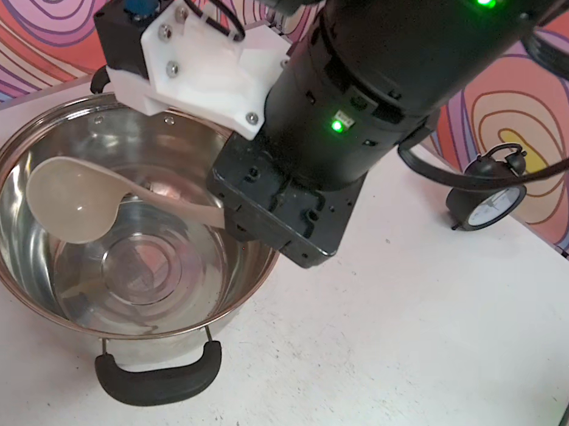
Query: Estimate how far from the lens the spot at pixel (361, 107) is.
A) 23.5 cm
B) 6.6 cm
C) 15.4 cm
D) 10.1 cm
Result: C)
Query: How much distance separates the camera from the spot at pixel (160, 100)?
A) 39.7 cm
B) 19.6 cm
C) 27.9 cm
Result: B)
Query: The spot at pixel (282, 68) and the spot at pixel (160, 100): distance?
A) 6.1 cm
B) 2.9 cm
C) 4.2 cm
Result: A)
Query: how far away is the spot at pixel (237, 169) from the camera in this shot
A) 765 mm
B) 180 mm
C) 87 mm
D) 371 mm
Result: B)
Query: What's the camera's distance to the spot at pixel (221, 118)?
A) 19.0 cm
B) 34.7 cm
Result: A)
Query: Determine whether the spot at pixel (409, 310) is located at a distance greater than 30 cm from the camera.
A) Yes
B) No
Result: A)
